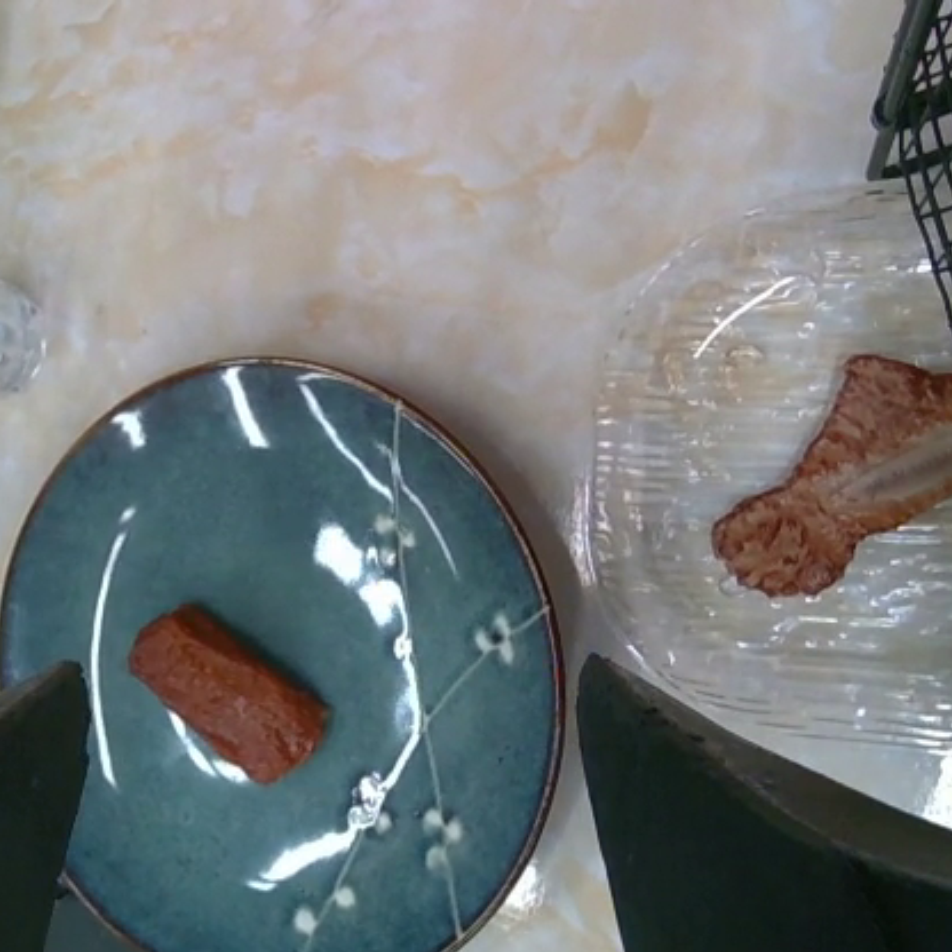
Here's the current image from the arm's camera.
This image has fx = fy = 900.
1. Would a person facing the camera need to reach to their right to get the plate at pixel (239, 486)?
yes
2. Suppose a fan blew on the plate at pixel (239, 486) from the side that faces away from the centre of the picture. Which way would it get pushed, left or right?
right
